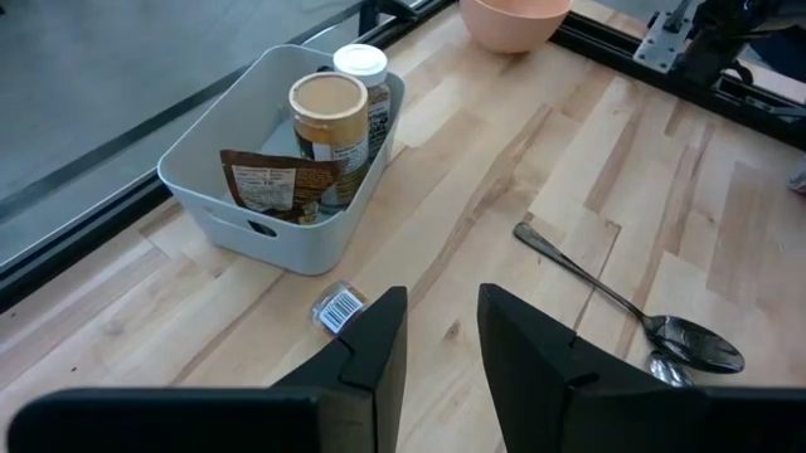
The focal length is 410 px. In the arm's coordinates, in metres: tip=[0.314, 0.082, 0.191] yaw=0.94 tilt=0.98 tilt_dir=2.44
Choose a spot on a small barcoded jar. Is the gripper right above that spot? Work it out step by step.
Small barcoded jar: pixel (340, 306)
Where the gripper would land: (390, 436)
Gap right in the image: about -0.039 m
Gap up in the image: about 0.076 m
Image right, in the arm's axes = (cos(yaw), sin(yaw)) = (cos(0.94), sin(0.94)) = (0.590, 0.808)
Image up, in the arm's axes = (-sin(yaw), cos(yaw)) = (-0.808, 0.590)
Move = gap right * image right + gap up * image up = -0.039 * (0.590, 0.808) + 0.076 * (-0.808, 0.590) = (-0.084, 0.013) m
New position = tip + move = (0.314, 0.082) + (-0.084, 0.013) = (0.230, 0.095) m
Distance to move = sqrt((-0.084)^2 + 0.013^2) = 0.085 m
Lined up (within 0.02 m)? 0.085 >= 0.02, so no
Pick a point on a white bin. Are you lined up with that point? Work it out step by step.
White bin: pixel (239, 121)
Where the gripper would land: (390, 436)
Gap right in the image: about -0.145 m
Gap up in the image: about 0.246 m
Image right, in the arm's axes = (cos(yaw), sin(yaw)) = (cos(0.94), sin(0.94)) = (0.590, 0.808)
Image up, in the arm's axes = (-sin(yaw), cos(yaw)) = (-0.808, 0.590)
Move = gap right * image right + gap up * image up = -0.145 * (0.590, 0.808) + 0.246 * (-0.808, 0.590) = (-0.284, 0.028) m
New position = tip + move = (0.314, 0.082) + (-0.284, 0.028) = (0.030, 0.110) m
Distance to move = sqrt((-0.284)^2 + 0.028^2) = 0.285 m
Lined up (within 0.02 m)? 0.285 >= 0.02, so no
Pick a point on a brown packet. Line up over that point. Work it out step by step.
Brown packet: pixel (278, 184)
Where the gripper would land: (390, 436)
Gap right in the image: about -0.087 m
Gap up in the image: about 0.145 m
Image right, in the arm's axes = (cos(yaw), sin(yaw)) = (cos(0.94), sin(0.94)) = (0.590, 0.808)
Image up, in the arm's axes = (-sin(yaw), cos(yaw)) = (-0.808, 0.590)
Move = gap right * image right + gap up * image up = -0.087 * (0.590, 0.808) + 0.145 * (-0.808, 0.590) = (-0.168, 0.015) m
New position = tip + move = (0.314, 0.082) + (-0.168, 0.015) = (0.146, 0.097) m
Distance to move = sqrt((-0.168)^2 + 0.015^2) = 0.169 m
Lined up before the move (within 0.02 m)? 0.169 >= 0.02, so no
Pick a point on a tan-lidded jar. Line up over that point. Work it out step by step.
Tan-lidded jar: pixel (329, 96)
Where the gripper would land: (390, 436)
Gap right in the image: about -0.058 m
Gap up in the image: about 0.208 m
Image right, in the arm's axes = (cos(yaw), sin(yaw)) = (cos(0.94), sin(0.94)) = (0.590, 0.808)
Image up, in the arm's axes = (-sin(yaw), cos(yaw)) = (-0.808, 0.590)
Move = gap right * image right + gap up * image up = -0.058 * (0.590, 0.808) + 0.208 * (-0.808, 0.590) = (-0.202, 0.076) m
New position = tip + move = (0.314, 0.082) + (-0.202, 0.076) = (0.112, 0.158) m
Distance to move = sqrt((-0.202)^2 + 0.076^2) = 0.216 m
Lined up before the move (within 0.02 m)? 0.216 >= 0.02, so no
